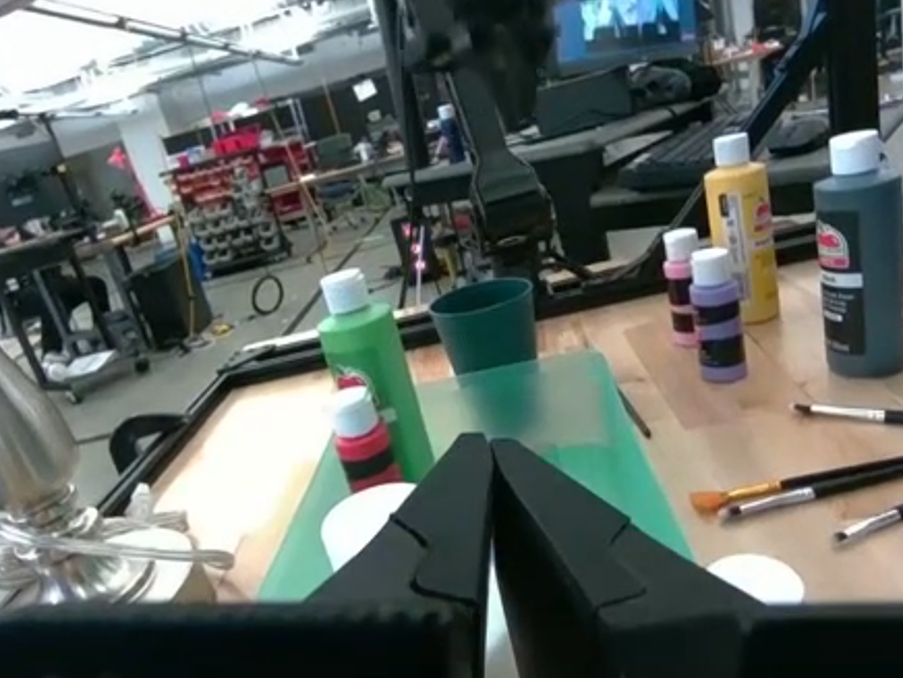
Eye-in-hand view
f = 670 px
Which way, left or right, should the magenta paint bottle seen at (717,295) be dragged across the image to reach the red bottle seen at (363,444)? left
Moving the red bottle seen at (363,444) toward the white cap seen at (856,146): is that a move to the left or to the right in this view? right
